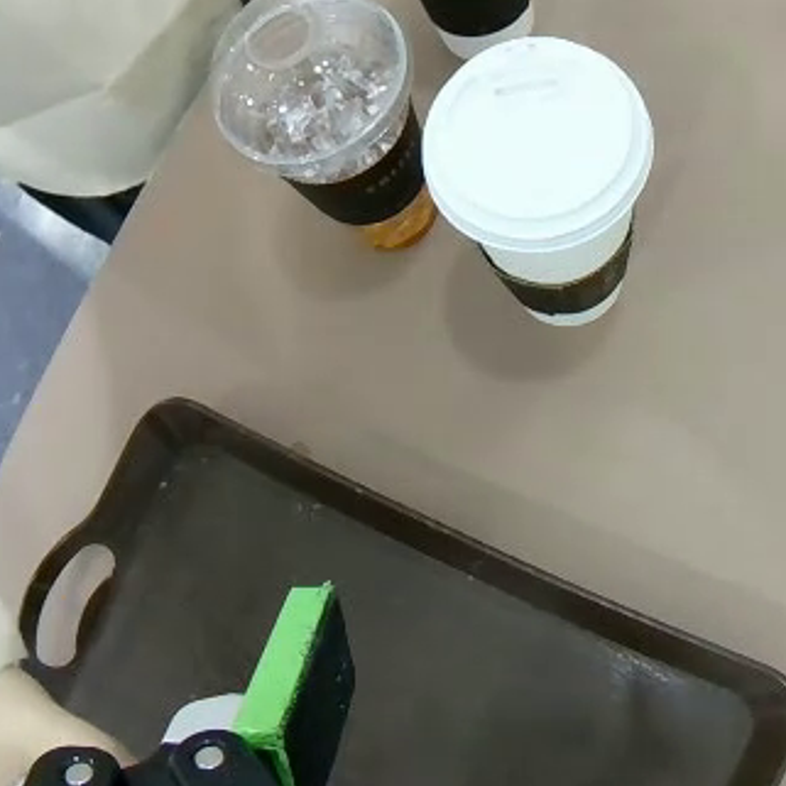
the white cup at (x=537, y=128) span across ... 8.3 cm
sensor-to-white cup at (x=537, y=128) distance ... 33.2 cm
